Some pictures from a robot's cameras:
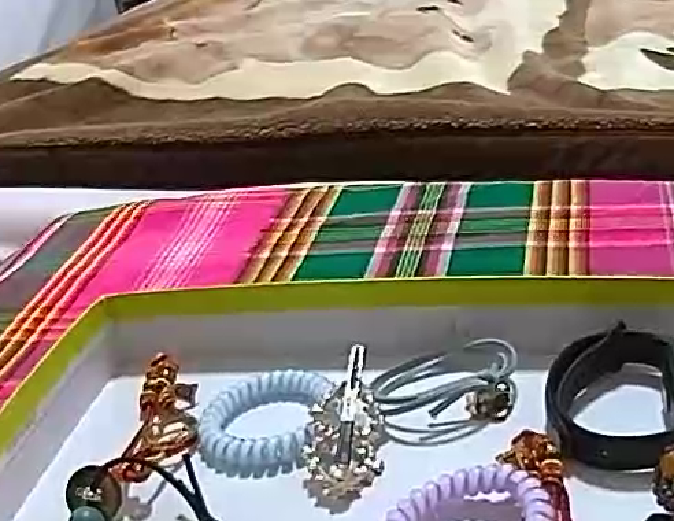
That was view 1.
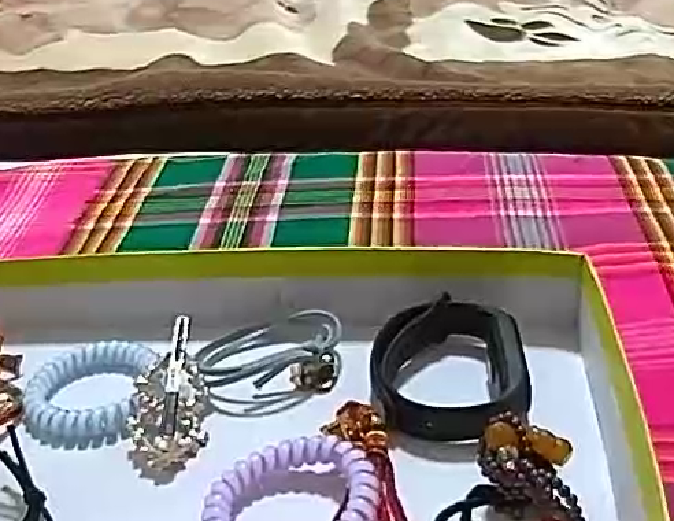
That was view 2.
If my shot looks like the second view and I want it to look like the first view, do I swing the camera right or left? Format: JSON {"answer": "left"}
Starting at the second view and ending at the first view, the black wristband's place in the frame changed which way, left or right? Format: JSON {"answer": "right"}
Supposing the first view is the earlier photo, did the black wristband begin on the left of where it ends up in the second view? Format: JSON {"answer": "no"}
